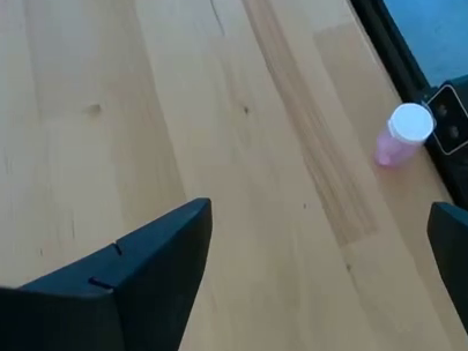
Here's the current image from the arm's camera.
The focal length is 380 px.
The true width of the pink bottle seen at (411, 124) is 2.4 centimeters.
